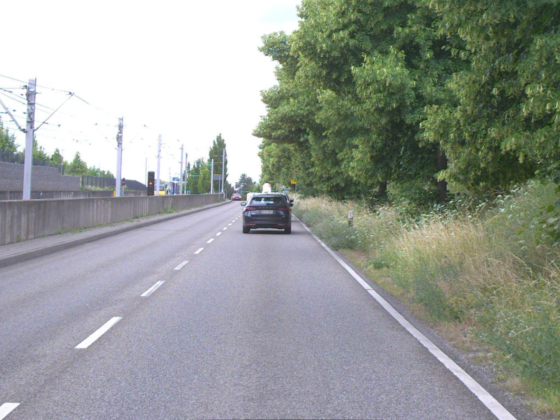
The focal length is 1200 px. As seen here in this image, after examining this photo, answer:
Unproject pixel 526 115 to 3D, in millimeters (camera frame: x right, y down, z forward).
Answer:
(3121, -1192, 15191)

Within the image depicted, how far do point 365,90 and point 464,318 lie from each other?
1432 centimetres

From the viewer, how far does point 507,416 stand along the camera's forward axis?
8.35m

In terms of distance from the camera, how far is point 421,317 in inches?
590

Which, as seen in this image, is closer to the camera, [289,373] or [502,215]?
[289,373]

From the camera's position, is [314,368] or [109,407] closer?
[109,407]

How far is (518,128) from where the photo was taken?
50.4ft

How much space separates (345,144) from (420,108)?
15247 mm

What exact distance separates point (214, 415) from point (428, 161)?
867 inches

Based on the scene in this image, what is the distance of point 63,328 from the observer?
1337 cm

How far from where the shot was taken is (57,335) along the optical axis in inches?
507

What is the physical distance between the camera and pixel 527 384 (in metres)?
9.41

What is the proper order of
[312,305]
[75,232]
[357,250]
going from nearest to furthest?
[312,305]
[357,250]
[75,232]

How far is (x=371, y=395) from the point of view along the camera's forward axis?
9.10 meters

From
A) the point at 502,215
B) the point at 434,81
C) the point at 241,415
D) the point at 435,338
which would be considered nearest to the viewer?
the point at 241,415

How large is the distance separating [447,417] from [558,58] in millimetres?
5295

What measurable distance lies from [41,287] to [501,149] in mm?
7623

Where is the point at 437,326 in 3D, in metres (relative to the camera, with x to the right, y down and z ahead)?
(1.80, 1.32, 13.68)

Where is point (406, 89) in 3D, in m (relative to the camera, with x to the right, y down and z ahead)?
(2.74, -2.61, 26.00)

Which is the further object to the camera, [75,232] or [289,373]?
[75,232]

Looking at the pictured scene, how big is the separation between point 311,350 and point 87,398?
10.6 ft

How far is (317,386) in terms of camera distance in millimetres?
9461

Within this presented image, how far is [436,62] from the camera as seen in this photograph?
92.0 ft
